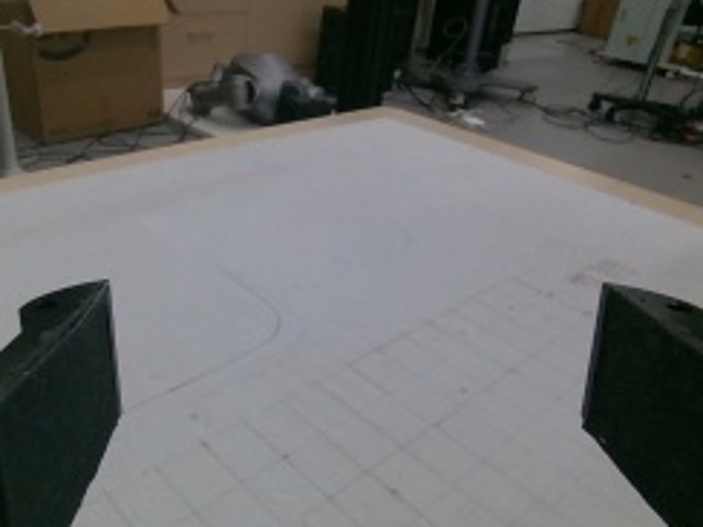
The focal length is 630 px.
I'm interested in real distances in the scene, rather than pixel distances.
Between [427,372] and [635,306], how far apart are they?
196 millimetres

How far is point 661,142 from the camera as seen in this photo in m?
3.088

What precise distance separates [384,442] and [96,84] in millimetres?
2373

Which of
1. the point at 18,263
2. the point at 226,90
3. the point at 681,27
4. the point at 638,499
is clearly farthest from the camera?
the point at 681,27

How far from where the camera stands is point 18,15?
196.8 cm

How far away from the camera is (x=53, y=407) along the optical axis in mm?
74

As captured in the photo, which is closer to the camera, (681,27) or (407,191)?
(407,191)

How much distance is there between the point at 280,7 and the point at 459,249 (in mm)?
3026

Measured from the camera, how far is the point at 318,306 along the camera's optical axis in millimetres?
322

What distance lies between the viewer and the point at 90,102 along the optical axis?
7.523 feet

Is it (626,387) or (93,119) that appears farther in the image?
(93,119)

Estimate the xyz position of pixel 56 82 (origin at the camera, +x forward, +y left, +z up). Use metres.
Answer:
(2.167, 1.058, 0.651)

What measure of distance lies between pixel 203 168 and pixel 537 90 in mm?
3658

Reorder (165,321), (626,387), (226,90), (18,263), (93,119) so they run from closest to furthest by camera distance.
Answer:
1. (626,387)
2. (165,321)
3. (18,263)
4. (93,119)
5. (226,90)

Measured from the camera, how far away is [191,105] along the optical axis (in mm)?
2644

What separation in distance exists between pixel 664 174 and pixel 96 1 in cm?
228.1

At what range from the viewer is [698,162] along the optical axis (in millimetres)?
2874

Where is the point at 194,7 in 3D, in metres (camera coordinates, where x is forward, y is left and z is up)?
(2.780, 0.707, 1.146)

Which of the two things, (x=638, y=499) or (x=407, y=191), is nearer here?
(x=638, y=499)

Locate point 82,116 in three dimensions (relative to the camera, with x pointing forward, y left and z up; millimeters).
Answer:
(2290, 1018, 555)

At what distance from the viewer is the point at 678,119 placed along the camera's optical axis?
3.253 meters

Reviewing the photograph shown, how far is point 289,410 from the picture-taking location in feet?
0.823

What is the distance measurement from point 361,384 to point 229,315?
77mm
